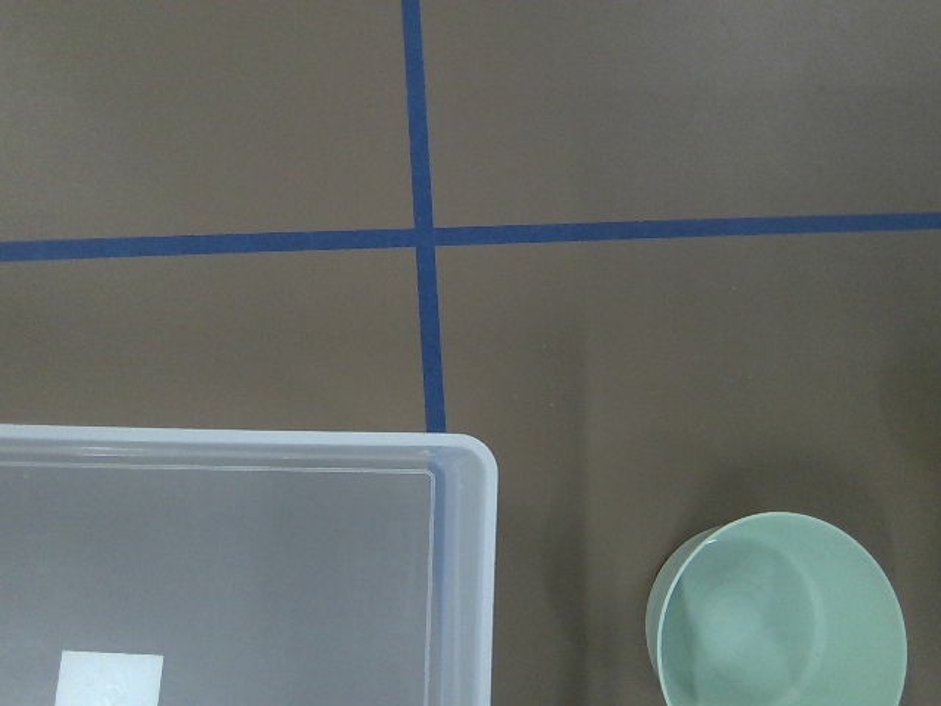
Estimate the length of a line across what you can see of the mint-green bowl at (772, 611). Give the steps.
True size ≈ 12.0 cm
Opposite edges: (647, 608), (900, 608)
Size in pixels = 900 − 647 = 253 px
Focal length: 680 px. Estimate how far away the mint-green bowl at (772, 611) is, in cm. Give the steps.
Depth = focal length × true size / size in pixels = 680 × 12.0 / 253 = 32.3 cm
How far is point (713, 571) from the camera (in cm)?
35.2
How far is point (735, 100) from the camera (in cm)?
39.0
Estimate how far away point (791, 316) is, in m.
0.376
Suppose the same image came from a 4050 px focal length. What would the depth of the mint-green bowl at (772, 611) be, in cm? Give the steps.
Depth = focal length × true size / size in pixels = 4050 × 12.0 / 253 = 192.1 cm
